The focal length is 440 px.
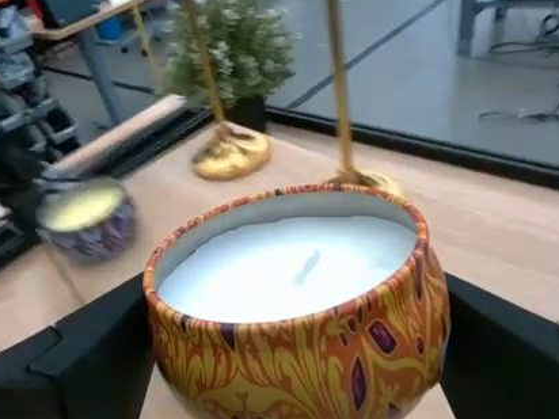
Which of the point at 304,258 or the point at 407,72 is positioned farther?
the point at 407,72

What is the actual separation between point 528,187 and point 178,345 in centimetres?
51.0

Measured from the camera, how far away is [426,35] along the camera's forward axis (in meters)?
2.99

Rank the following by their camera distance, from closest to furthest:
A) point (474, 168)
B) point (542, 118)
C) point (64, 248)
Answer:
point (64, 248) → point (474, 168) → point (542, 118)

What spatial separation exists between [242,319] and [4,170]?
1.751 ft

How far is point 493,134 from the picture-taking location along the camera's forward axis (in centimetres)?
200.5

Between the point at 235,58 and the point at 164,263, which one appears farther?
the point at 235,58

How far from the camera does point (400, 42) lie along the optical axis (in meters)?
2.98

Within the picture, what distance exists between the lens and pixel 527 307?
385 millimetres

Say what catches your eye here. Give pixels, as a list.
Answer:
- round candle tin [297,311]

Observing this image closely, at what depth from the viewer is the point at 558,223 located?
0.45m

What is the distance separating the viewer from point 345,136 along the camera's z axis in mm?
264

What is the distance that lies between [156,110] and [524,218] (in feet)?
2.09

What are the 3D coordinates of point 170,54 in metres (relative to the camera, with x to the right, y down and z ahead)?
(-0.144, -0.202, 0.565)

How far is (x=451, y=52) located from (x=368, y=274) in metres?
2.99

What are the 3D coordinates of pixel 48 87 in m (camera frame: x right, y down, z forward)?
(-1.102, -0.581, 1.997)

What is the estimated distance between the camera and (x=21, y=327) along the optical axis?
461 millimetres

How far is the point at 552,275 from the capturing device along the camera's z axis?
0.41 meters
